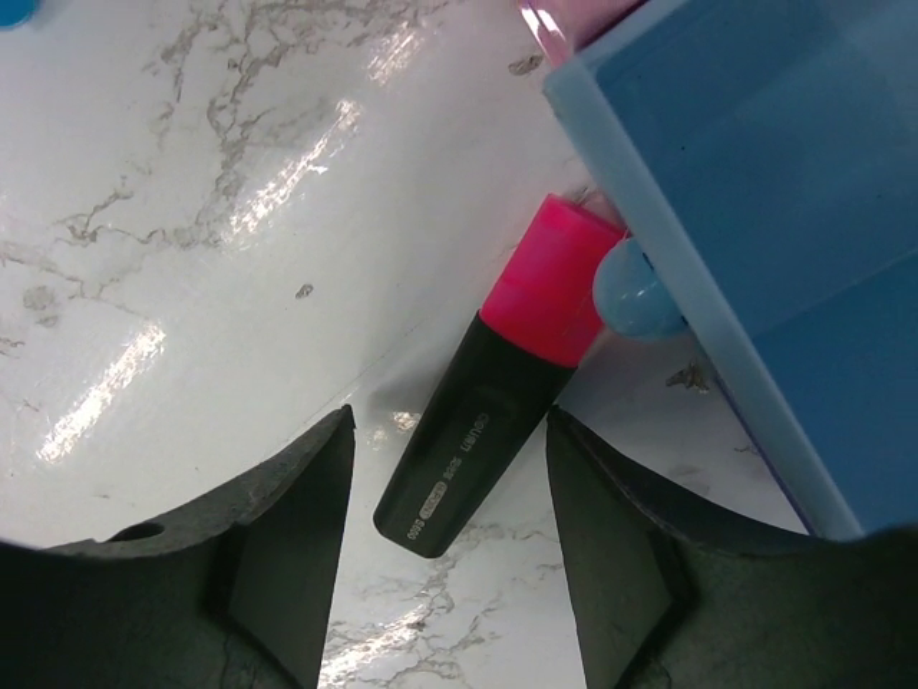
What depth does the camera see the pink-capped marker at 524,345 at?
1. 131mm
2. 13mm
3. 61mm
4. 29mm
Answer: 1.
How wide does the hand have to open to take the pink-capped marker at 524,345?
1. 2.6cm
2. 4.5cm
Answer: 1.
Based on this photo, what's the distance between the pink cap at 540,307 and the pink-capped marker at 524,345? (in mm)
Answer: 10mm.
